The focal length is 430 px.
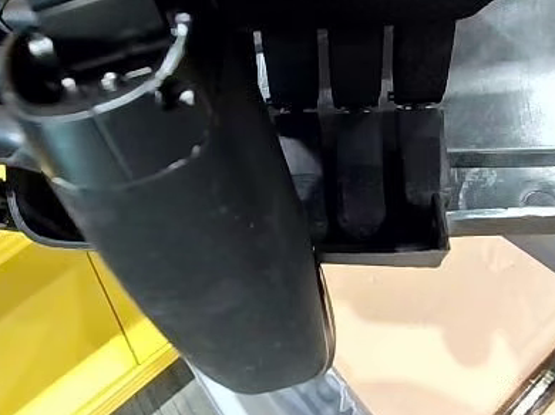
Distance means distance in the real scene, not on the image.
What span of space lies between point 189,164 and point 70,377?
78.1 cm

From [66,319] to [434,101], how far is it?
2.290ft

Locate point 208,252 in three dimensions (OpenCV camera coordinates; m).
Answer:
(-0.011, 0.007, 0.073)

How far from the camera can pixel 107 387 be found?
706mm

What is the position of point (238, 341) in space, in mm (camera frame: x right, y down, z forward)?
(-8, 27, 89)

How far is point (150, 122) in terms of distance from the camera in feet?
0.19

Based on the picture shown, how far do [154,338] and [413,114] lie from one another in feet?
2.36

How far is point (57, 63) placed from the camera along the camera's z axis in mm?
62

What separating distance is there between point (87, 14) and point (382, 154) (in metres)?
0.06

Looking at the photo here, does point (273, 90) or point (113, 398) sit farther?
point (113, 398)

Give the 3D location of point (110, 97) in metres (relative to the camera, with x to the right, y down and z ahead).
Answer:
(-0.021, -0.014, 0.056)

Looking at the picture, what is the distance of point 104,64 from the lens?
2.43 inches

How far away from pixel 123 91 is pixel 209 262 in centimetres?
3.1

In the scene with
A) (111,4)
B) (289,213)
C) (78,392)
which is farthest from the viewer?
(78,392)

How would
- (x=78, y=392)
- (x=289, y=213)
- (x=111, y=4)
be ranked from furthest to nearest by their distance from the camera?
(x=78, y=392) → (x=289, y=213) → (x=111, y=4)

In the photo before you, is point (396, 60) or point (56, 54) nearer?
point (56, 54)

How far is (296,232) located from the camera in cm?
8.5

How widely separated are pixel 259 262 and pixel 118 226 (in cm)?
2.5

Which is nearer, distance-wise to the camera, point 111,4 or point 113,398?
point 111,4

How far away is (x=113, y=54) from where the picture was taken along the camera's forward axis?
0.202ft

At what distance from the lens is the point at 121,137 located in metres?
0.06

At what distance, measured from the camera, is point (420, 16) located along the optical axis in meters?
0.07

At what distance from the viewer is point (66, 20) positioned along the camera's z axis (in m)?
0.06
